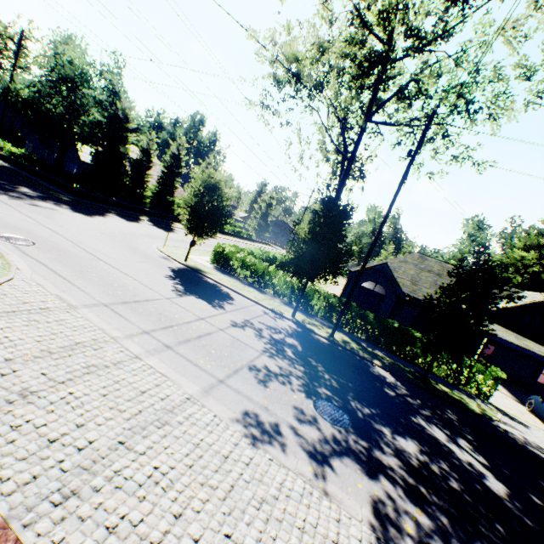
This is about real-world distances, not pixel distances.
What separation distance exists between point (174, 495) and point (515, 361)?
92.7 feet

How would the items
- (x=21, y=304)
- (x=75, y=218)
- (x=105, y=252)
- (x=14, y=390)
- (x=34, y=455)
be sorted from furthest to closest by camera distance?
(x=75, y=218) > (x=105, y=252) > (x=21, y=304) > (x=14, y=390) > (x=34, y=455)

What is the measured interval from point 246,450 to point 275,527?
53.6 inches

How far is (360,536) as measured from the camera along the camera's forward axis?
4.48 m

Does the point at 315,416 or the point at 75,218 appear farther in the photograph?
the point at 75,218

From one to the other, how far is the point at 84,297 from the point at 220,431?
617 centimetres

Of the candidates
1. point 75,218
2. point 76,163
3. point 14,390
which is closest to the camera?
point 14,390

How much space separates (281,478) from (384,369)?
976 centimetres

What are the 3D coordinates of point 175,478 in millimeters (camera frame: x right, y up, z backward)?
(-1480, -3161, -4172)

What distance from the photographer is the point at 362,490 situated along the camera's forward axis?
17.9 ft

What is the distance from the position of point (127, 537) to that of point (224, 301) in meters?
10.4

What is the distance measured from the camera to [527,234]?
51.9m

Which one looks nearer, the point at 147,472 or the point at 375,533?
the point at 147,472

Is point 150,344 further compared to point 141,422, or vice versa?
point 150,344

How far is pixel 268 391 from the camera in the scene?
7461mm

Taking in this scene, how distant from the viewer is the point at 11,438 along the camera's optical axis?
3.86m

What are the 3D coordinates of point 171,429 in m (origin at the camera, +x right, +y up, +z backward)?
(-1.84, -2.88, -4.97)

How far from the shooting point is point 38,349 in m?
5.57

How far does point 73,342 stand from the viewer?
621cm

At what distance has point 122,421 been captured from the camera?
4.75 m

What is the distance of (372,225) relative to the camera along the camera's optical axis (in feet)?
258

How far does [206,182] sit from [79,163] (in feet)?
110

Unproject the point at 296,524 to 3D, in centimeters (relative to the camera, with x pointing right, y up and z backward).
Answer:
(38, -393, -424)
